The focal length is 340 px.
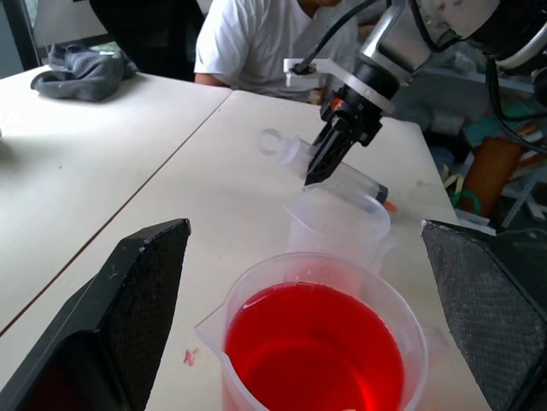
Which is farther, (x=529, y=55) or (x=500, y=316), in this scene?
(x=529, y=55)

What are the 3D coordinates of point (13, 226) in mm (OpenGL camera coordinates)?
(-243, -16, -308)

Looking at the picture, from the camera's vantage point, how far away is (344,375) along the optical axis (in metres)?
0.197

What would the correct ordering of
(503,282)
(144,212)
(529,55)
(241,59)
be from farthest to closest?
(241,59) → (144,212) → (529,55) → (503,282)

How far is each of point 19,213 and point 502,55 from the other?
1.518 ft

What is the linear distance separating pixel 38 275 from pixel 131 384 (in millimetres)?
266

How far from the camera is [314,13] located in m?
0.873

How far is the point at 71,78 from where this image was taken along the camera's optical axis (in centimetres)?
54.9

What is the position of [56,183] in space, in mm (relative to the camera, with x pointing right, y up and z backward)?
(-240, 28, -367)

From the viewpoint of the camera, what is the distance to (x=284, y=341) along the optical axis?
0.205 meters

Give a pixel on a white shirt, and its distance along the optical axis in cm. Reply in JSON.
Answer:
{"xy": [264, 43], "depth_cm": 86.8}

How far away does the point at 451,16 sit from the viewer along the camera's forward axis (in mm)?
261

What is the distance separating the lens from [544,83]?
275 mm

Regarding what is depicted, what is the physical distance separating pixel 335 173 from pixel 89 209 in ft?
0.850

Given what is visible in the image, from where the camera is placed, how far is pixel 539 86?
280 millimetres

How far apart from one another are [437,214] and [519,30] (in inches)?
8.61

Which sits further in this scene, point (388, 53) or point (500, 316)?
point (388, 53)

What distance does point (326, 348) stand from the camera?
204 millimetres
